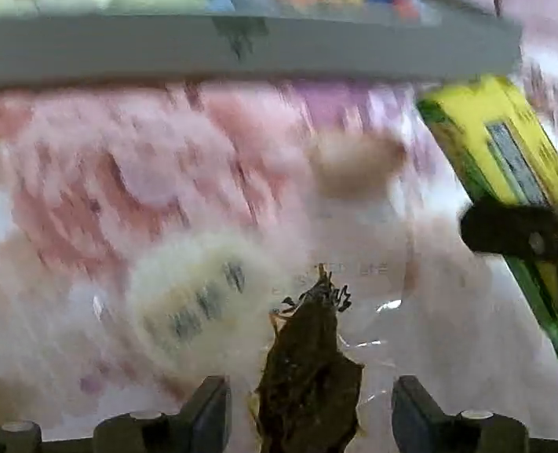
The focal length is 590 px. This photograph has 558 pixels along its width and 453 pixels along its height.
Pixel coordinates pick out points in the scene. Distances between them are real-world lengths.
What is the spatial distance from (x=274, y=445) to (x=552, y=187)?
0.135 metres

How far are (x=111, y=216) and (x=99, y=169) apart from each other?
2.2 cm

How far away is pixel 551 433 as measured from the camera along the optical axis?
23.6 cm

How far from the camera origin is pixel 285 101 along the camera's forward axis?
0.280m

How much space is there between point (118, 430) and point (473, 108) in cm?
16.4

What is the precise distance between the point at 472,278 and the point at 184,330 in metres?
0.159

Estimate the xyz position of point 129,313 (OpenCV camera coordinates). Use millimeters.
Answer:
(-59, 34, 223)

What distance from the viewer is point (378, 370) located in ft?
0.816

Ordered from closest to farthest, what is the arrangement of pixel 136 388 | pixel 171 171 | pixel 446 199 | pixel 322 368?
pixel 322 368
pixel 136 388
pixel 171 171
pixel 446 199

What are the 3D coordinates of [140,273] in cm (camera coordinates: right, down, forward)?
(-5.6, 1.9, 23.4)

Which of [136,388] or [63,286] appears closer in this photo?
[136,388]

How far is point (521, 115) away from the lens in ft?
0.664

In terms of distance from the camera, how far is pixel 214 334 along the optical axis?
22.8 centimetres

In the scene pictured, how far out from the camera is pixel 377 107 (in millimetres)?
294

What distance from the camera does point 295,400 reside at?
0.140m

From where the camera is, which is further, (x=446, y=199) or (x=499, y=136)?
(x=446, y=199)

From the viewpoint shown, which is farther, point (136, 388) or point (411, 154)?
point (411, 154)

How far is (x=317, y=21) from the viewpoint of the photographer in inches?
10.10

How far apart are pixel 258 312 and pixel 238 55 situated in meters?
0.116

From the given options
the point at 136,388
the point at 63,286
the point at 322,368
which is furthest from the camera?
the point at 63,286

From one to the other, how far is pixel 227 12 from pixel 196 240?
0.328ft

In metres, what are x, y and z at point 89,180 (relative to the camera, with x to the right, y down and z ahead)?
(-0.085, -0.021, 0.254)

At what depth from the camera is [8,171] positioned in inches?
9.51
